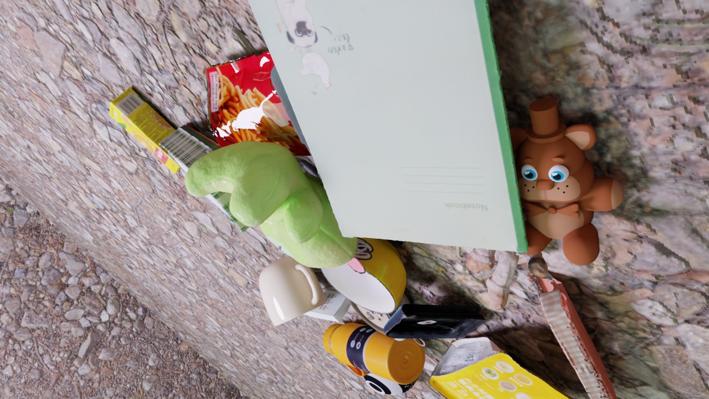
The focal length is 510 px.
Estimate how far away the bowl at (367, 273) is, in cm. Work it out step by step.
Opposite edges: (356, 238), (404, 294)
Actual span ≈ 9.8 cm
Apparent span = √((404 − 356)² + (294 − 238)²) = 74 px
Distance from the camera = focal length × actual span ÷ apparent span = 510 × 9.8 ÷ 74 = 67.5 cm
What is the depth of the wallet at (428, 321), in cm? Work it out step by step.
Opposite edges: (387, 321), (485, 321)
Actual span ≈ 13.0 cm
Apparent span = 485 − 387 = 98 px
Distance from the camera = focal length × actual span ÷ apparent span = 510 × 13.0 ÷ 98 = 67.7 cm
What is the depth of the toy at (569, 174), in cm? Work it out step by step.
Opposite edges: (553, 98), (578, 265)
Actual span ≈ 13.1 cm
Apparent span = √((578 − 553)² + (265 − 98)²) = 169 px
Distance from the camera = focal length × actual span ÷ apparent span = 510 × 13.1 ÷ 169 = 39.5 cm
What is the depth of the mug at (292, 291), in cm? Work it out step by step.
Opposite edges: (276, 260), (301, 315)
Actual span ≈ 10.1 cm
Apparent span = √((301 − 276)² + (315 − 260)²) = 60 px
Distance from the camera = focal length × actual span ÷ apparent span = 510 × 10.1 ÷ 60 = 85.8 cm
